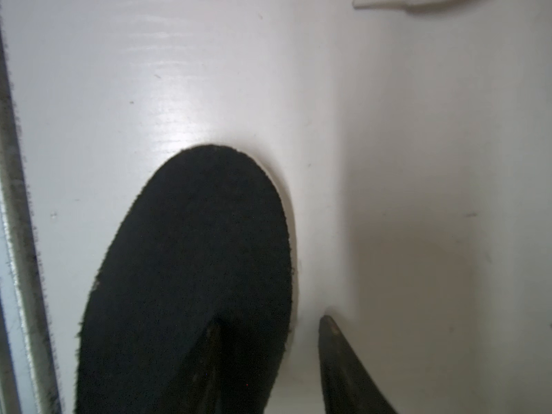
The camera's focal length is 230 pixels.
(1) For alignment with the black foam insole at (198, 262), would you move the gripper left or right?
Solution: left
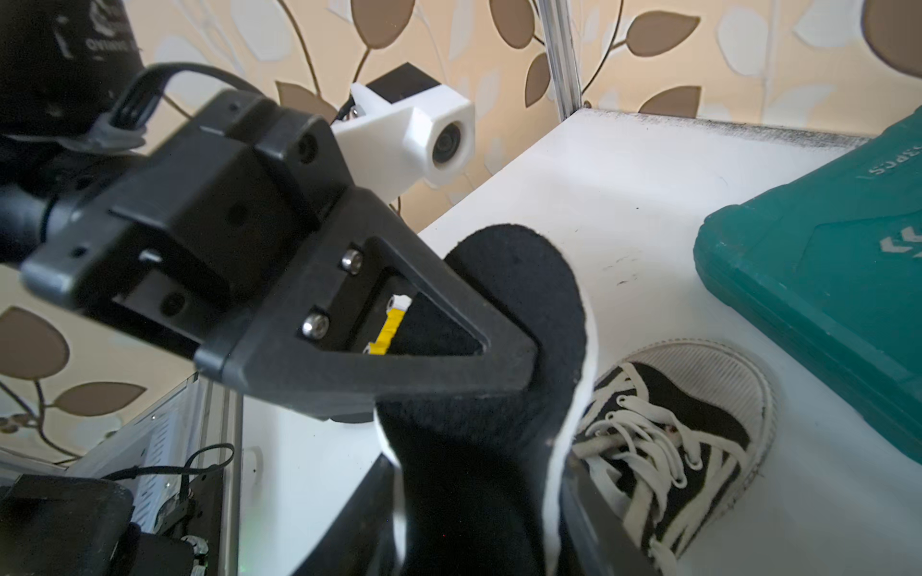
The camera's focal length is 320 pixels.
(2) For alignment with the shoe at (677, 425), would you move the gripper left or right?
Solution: right
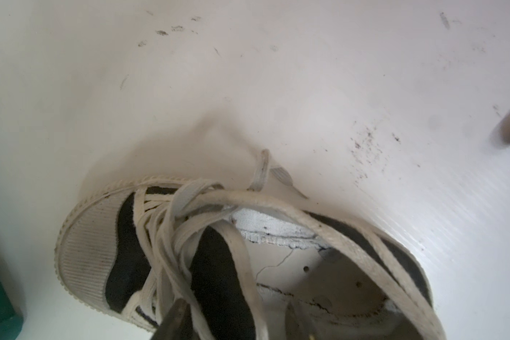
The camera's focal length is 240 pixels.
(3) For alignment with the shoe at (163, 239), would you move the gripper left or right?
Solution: left
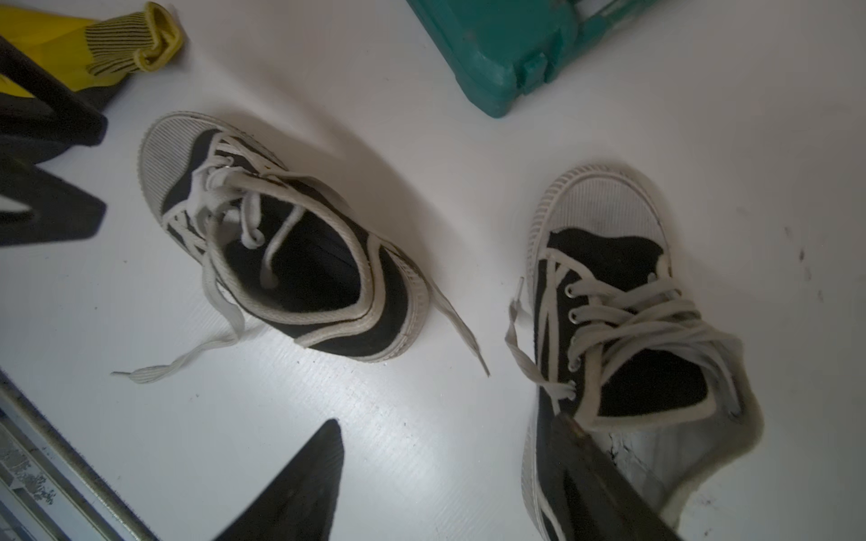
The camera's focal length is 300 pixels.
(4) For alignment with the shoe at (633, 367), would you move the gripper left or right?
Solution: right
